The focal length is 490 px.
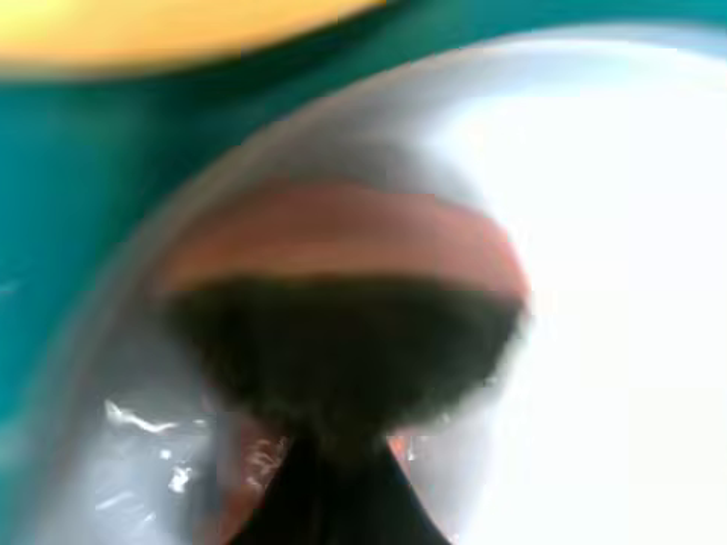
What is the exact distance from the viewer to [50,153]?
0.269 feet

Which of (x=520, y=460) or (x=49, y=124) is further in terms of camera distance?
(x=520, y=460)

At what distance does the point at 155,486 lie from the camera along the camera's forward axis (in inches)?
4.01

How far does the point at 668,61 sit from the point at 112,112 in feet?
0.336

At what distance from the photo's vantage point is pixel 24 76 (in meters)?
0.077

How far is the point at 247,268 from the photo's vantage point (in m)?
0.093

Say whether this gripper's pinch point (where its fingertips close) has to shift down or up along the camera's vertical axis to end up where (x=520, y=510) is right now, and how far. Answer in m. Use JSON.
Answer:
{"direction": "down", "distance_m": 0.024}

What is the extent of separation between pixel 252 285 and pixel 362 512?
0.154 feet

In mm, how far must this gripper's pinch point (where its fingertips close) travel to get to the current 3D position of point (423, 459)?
27

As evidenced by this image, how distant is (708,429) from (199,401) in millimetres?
119

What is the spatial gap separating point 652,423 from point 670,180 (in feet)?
0.189

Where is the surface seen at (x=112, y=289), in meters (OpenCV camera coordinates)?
(-0.047, 0.003, 0.090)

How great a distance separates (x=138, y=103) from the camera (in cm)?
8.0

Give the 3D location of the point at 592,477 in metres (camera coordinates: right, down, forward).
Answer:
(0.056, 0.050, 0.122)

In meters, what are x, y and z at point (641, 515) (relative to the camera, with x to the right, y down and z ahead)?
(0.071, 0.062, 0.128)

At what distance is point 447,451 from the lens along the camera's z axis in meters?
0.113

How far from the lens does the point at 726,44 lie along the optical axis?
0.314 feet

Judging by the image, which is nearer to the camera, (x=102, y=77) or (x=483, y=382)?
(x=102, y=77)

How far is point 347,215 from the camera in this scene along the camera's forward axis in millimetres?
95

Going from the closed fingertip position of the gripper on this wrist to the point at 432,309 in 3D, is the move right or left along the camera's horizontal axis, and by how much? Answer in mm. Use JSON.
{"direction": "right", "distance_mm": 20}

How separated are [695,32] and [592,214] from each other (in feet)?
0.122

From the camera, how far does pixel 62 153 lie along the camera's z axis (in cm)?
8.2

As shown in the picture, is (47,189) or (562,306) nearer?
(47,189)

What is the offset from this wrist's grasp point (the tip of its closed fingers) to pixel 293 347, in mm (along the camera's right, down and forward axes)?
(-8, -19, 1)
